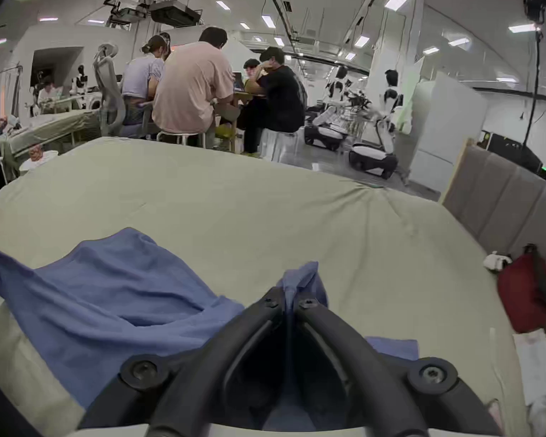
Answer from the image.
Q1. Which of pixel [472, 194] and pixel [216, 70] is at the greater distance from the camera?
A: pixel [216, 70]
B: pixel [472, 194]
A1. A: pixel [216, 70]

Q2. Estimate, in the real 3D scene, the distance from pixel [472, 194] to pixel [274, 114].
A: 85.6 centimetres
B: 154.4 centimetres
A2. B: 154.4 centimetres

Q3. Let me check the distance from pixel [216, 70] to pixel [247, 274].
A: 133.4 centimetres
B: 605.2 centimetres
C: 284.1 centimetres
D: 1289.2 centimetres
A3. A: 133.4 centimetres

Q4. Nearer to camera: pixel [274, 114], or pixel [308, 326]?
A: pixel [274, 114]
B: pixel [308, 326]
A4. B: pixel [308, 326]

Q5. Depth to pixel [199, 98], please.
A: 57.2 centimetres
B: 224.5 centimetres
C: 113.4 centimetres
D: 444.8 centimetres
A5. C: 113.4 centimetres

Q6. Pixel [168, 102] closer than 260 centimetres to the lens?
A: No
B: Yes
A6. B: Yes

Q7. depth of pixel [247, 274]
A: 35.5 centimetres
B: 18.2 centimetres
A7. A: 35.5 centimetres

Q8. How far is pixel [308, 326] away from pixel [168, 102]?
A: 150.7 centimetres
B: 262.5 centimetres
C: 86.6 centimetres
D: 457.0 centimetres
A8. A: 150.7 centimetres

